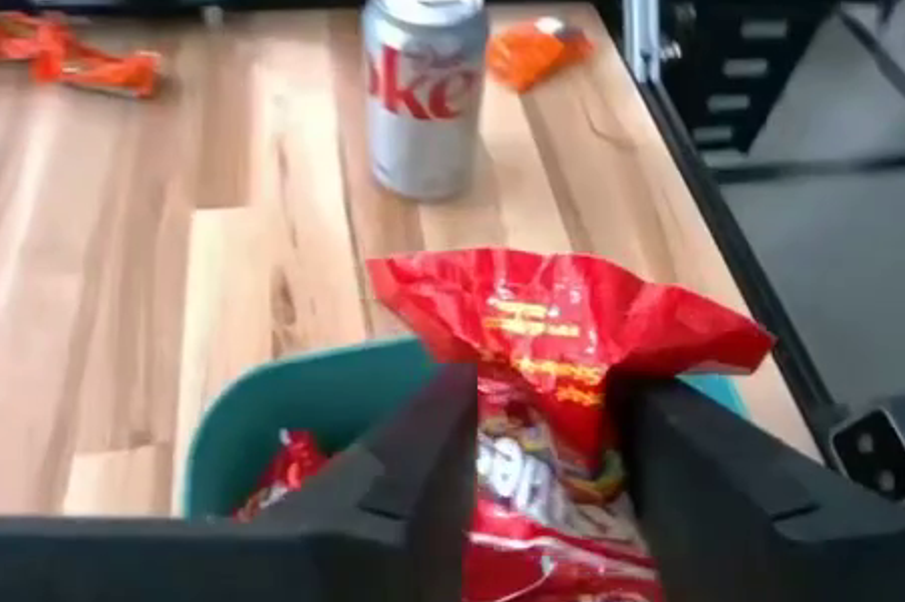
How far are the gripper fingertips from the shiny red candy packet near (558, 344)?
The shiny red candy packet near (558, 344) is 15 mm away.
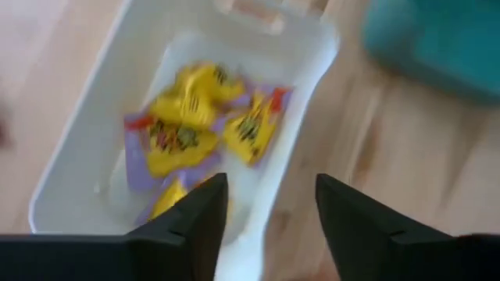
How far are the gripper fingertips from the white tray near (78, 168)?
The white tray near (78, 168) is 132 mm away.
